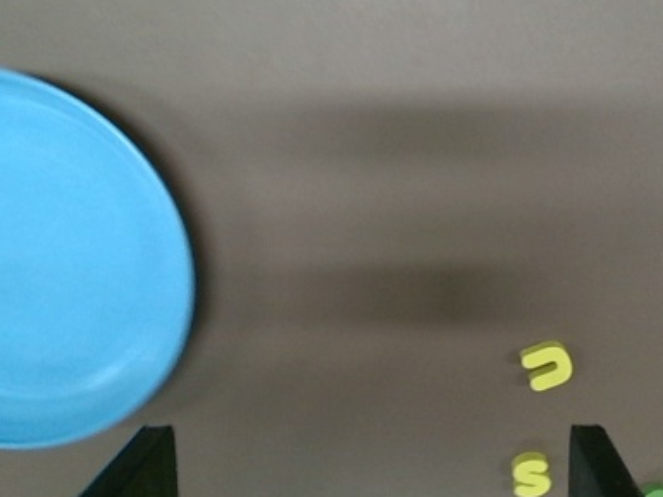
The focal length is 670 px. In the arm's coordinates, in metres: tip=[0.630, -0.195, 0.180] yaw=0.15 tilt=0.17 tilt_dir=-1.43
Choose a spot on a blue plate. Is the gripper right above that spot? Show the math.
Blue plate: pixel (9, 258)
Spot straight below the gripper: (397, 215)
Offset right in the picture ≈ -0.201 m
Offset up in the picture ≈ -0.019 m
Picture right, in the arm's axes = (cos(yaw), sin(yaw)) = (cos(0.15), sin(0.15)) = (0.989, 0.149)
Picture up, in the arm's axes = (-sin(yaw), cos(yaw)) = (-0.149, 0.989)
Move = offset right × picture right + offset up × picture up = -0.201 × (0.989, 0.149) + (-0.019) × (-0.149, 0.989) = (-0.196, -0.049) m
New position = tip + move = (0.630, -0.195) + (-0.196, -0.049) = (0.434, -0.244) m
Length of the move = √((-0.196)² + (-0.049)²) = 0.202 m
Lined up (within 0.02 m)? 0.202 ≥ 0.02, so no
